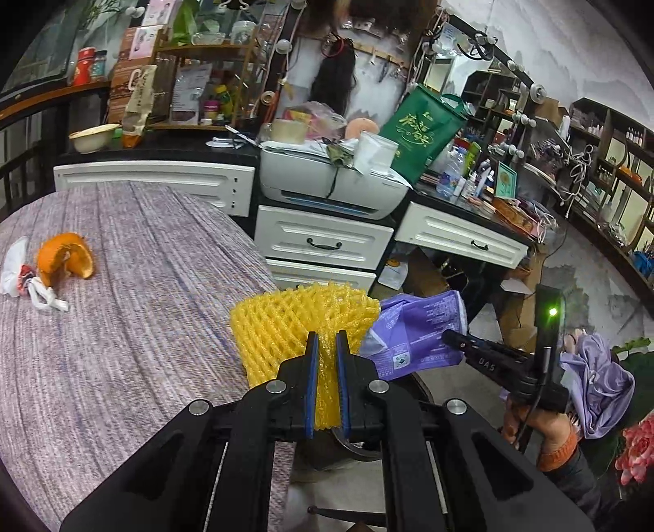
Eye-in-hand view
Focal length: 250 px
Determine whether the green bag at (421, 135) or the table at (143, 307) is closer to the camera.
=> the table
Determine whether point (254, 161) or point (145, 284) is closer to the camera.
=> point (145, 284)
Determine whether the white printer at (331, 184) or point (269, 255) is closer to the camera.
=> the white printer at (331, 184)
Determine whether point (477, 229) or point (342, 165) is closer to the camera.
=> point (342, 165)
Determine whether point (290, 109) or point (464, 268) is closer to the camera.
=> point (290, 109)
Could you tell me how far apart the table at (143, 307) and the green bag at (421, 135) really are?
=> approximately 81.0 cm
